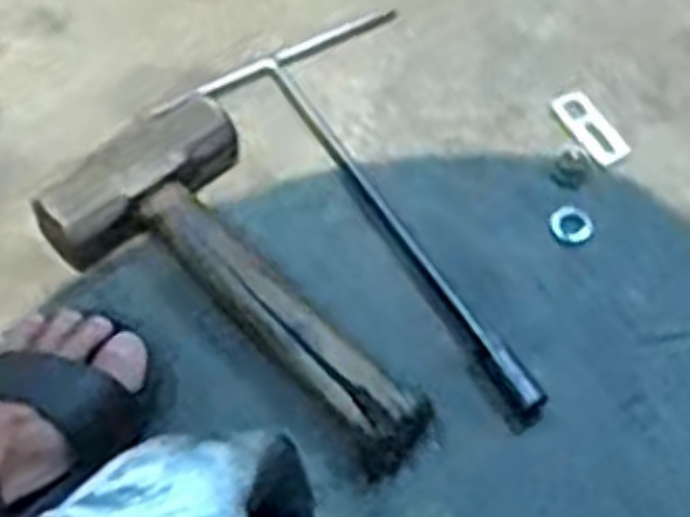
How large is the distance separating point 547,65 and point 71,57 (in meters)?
0.324

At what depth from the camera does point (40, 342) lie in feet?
2.258

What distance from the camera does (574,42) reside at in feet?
2.878

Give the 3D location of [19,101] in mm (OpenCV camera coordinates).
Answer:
(-214, -104, 835)

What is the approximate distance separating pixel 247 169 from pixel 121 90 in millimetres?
104

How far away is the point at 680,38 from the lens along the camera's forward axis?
0.888 m

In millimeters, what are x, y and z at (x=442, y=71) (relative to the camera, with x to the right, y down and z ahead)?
(67, -128, 855)

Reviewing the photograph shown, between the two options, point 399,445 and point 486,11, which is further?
point 486,11

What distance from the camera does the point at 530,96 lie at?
0.851m

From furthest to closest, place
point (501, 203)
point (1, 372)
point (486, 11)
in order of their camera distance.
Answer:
1. point (486, 11)
2. point (501, 203)
3. point (1, 372)

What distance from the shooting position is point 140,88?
839mm

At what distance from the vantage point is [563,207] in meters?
0.799

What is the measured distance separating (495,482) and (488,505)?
1.4 cm

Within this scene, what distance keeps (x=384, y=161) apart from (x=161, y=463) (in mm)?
371

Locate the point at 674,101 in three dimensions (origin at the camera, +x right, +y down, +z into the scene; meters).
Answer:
(0.227, -0.108, 0.854)

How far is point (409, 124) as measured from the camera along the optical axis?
0.832 m

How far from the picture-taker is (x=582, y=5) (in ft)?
2.938

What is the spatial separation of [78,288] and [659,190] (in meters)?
0.375

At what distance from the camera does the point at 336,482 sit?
0.682 meters

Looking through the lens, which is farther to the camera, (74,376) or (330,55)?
(330,55)

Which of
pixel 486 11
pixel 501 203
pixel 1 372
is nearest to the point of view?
pixel 1 372

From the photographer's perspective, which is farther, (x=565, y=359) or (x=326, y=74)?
(x=326, y=74)

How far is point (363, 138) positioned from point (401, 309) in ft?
0.423
